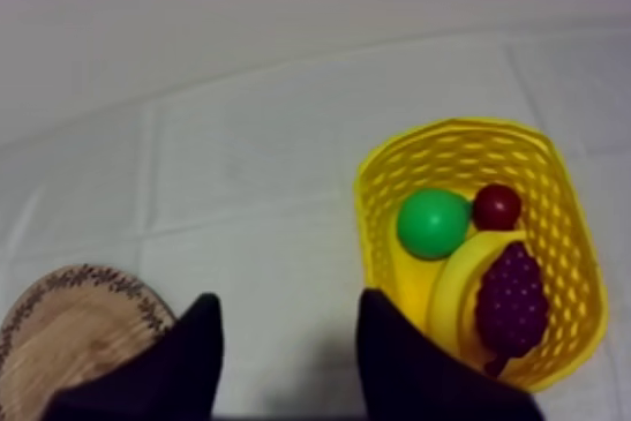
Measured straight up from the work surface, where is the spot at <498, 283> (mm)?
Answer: Approx. 44 mm
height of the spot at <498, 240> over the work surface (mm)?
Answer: Approx. 36 mm
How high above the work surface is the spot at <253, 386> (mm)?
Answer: Approx. 0 mm
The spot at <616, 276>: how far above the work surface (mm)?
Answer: Approx. 0 mm
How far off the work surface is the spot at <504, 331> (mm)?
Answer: Approx. 59 mm
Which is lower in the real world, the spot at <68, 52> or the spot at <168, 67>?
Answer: The spot at <168, 67>
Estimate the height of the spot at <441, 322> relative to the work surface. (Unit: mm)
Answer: Approx. 30 mm
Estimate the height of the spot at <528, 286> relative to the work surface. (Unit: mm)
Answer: Approx. 45 mm
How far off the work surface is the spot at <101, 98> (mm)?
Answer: Approx. 23 mm
